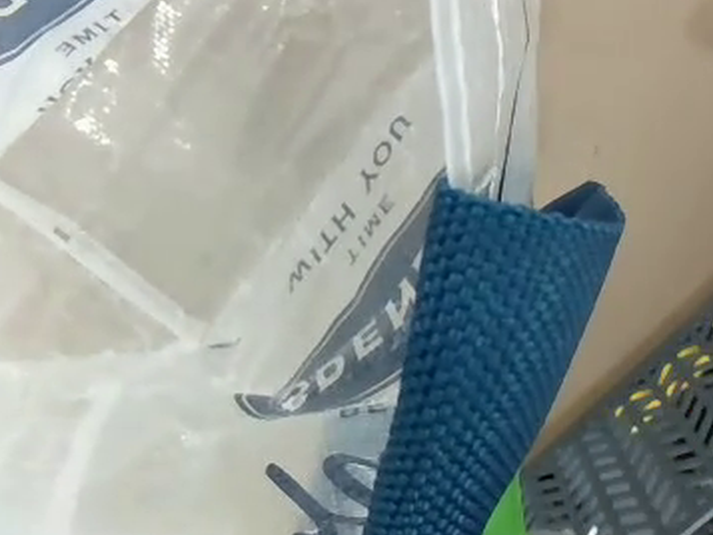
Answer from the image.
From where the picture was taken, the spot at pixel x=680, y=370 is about 31.3 cm away.
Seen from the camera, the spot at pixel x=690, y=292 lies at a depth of 34.4 cm.
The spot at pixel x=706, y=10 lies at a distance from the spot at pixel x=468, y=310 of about 29.6 cm.
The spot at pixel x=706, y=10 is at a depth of 31.0 cm.
